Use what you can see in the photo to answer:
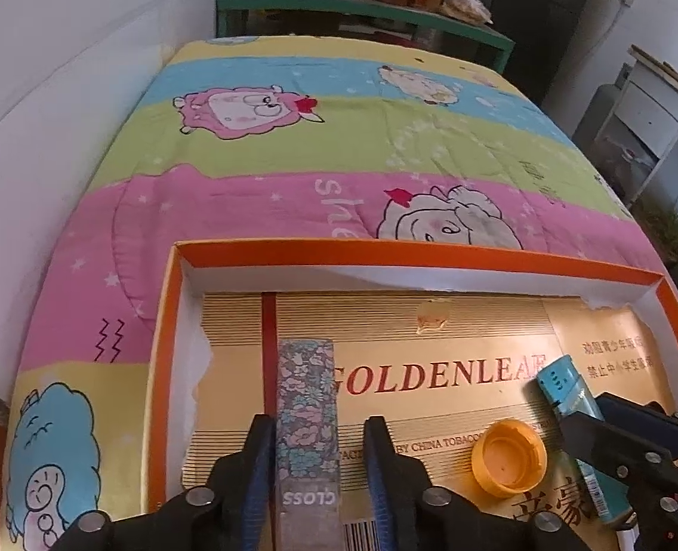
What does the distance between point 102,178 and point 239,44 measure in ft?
1.064

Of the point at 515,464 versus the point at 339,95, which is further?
the point at 339,95

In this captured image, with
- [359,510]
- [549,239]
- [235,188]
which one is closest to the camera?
[359,510]

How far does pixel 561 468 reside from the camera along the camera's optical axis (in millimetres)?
122

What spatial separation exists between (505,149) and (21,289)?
1.252 feet

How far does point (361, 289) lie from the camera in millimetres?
164

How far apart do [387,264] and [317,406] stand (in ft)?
0.227

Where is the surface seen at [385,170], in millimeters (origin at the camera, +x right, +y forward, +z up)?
(31, 238, 71)

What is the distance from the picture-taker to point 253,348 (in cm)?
14.1

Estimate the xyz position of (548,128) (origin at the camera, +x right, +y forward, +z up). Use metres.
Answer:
(0.267, 0.392, 0.198)

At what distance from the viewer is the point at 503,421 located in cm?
12.3

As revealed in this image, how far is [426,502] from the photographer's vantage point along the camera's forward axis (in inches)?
2.75

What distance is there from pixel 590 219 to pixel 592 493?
9.35 inches

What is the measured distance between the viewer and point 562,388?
5.41 inches

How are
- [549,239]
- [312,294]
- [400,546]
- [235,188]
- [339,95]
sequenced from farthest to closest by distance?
[339,95], [549,239], [235,188], [312,294], [400,546]

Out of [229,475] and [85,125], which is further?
[85,125]

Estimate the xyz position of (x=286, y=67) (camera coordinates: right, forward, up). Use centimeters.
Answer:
(-5.4, 35.4, 23.0)

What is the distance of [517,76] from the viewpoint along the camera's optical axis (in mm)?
1759

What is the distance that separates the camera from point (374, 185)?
225mm

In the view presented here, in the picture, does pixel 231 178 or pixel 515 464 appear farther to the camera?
pixel 231 178

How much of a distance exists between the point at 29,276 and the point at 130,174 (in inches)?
3.64

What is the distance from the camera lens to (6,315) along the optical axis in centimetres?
13.1

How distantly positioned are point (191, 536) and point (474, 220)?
0.218 metres
